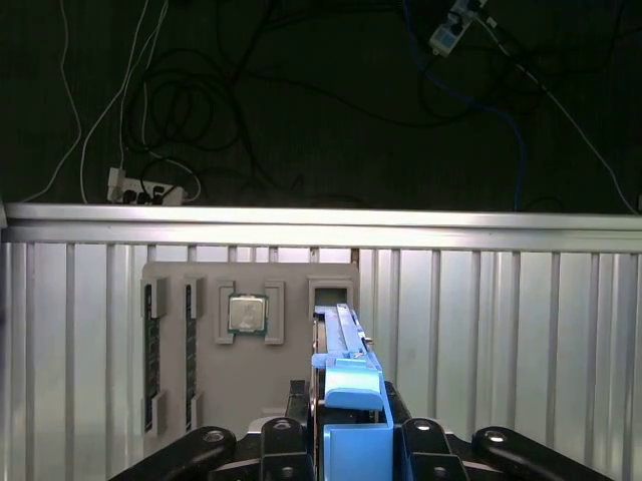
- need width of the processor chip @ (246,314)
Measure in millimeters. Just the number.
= 36
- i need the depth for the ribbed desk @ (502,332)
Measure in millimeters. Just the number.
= 389
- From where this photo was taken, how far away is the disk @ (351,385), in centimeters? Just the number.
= 12.8
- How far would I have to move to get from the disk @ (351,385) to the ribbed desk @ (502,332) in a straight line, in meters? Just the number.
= 0.314
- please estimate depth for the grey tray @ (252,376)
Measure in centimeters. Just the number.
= 37.8
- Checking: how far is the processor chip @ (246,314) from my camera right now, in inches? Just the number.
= 14.4
